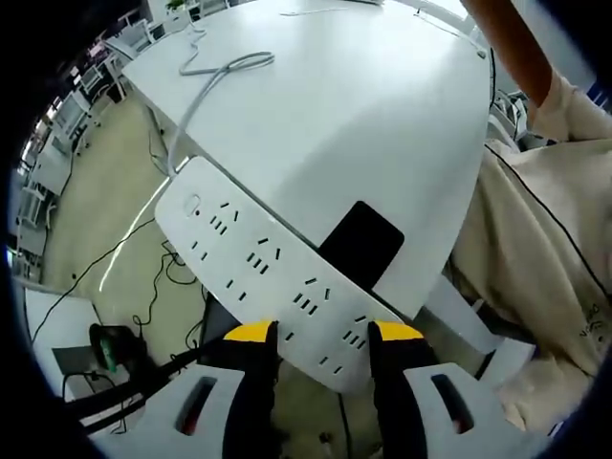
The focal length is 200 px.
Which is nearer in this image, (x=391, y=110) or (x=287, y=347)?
(x=287, y=347)

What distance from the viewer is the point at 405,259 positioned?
0.490 ft

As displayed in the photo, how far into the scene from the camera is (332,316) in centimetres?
12.3

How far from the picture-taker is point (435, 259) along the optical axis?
151 millimetres

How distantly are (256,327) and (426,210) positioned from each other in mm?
162

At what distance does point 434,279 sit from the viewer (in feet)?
0.48

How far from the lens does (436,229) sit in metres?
0.16

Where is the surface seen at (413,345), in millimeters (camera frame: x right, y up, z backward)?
(42, -51, -71)

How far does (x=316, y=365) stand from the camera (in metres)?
0.12

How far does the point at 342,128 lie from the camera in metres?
0.18

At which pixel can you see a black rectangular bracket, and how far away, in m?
(361,244), 0.149 m

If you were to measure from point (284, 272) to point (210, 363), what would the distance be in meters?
0.08

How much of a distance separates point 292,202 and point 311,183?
2.3cm

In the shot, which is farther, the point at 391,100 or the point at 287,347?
the point at 391,100

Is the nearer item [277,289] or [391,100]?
[277,289]

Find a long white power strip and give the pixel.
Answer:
(253, 253)

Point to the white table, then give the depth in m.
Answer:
[382,105], 0.195 m

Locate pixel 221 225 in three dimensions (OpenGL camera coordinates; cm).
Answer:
(-7.2, 0.3, -13.4)

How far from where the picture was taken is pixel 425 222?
0.522ft

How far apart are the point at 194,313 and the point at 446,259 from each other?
1.03 m
